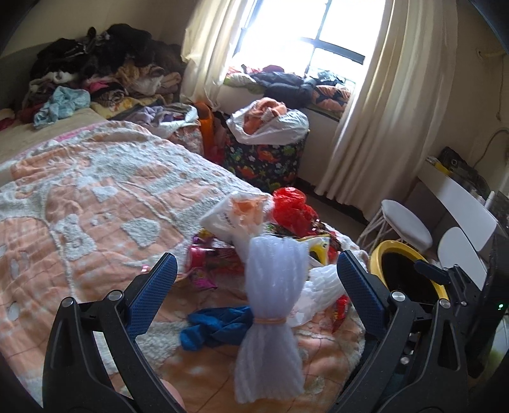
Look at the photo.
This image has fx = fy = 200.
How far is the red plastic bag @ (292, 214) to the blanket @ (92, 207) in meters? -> 0.333m
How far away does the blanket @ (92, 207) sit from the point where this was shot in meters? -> 0.232m
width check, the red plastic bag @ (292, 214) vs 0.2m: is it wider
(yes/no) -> no
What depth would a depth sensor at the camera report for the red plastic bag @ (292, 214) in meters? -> 0.325m
